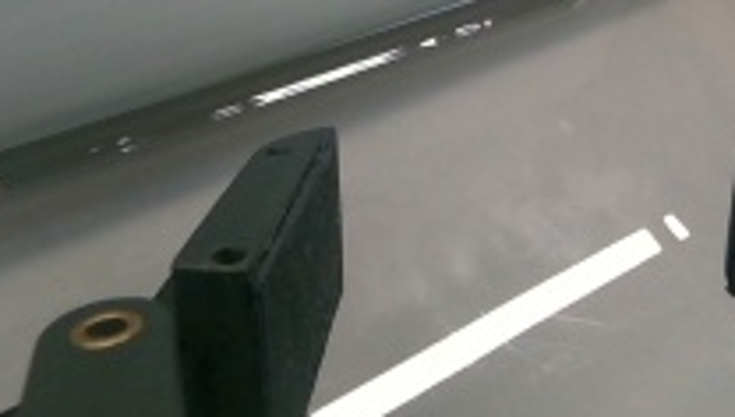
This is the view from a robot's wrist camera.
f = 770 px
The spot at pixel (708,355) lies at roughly 15.1 centimeters from the camera.
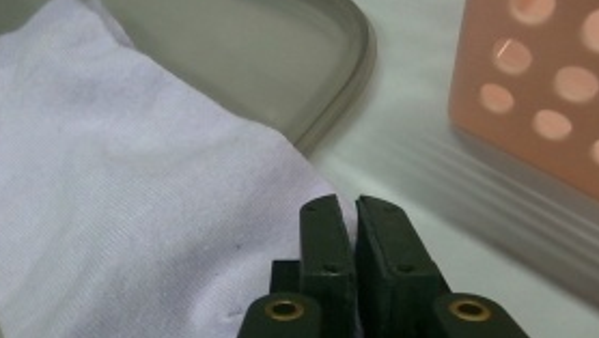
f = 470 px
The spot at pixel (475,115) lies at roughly 13.1 centimeters from the camera.
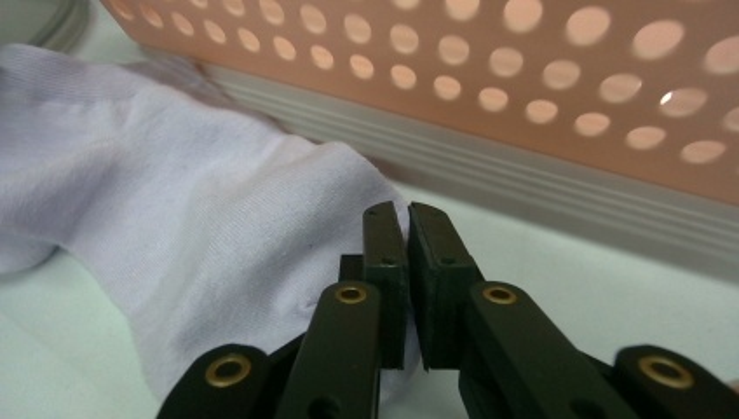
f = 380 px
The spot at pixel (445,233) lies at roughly 8.4 centimeters from the camera.
